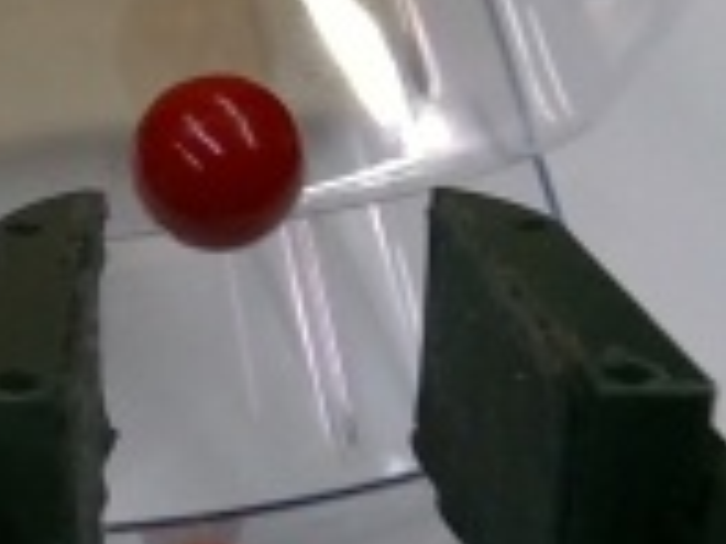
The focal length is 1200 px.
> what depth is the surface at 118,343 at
approximately 9.4 in
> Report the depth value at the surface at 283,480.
approximately 8.9 in
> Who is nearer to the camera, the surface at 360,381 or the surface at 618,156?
the surface at 360,381
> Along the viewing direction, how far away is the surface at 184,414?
approximately 9.1 in
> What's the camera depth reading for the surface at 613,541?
approximately 3.1 in
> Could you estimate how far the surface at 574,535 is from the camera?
approximately 3.1 in
